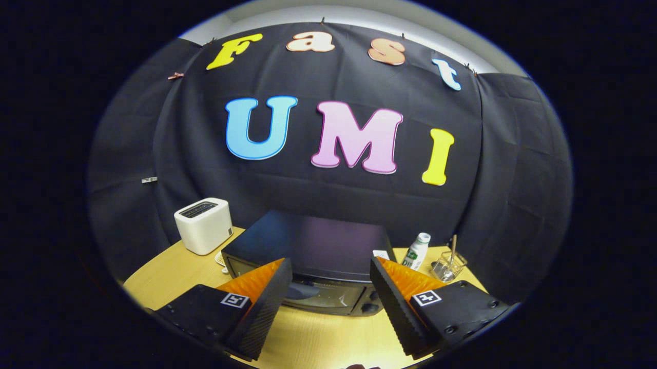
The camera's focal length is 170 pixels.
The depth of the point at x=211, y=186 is 66.8 centimeters.
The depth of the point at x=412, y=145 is 71.4 centimeters.
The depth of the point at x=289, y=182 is 70.9 centimeters.
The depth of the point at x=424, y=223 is 82.7 centimeters.
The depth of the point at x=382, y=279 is 10.7 centimeters.
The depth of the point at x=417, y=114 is 67.7 centimeters.
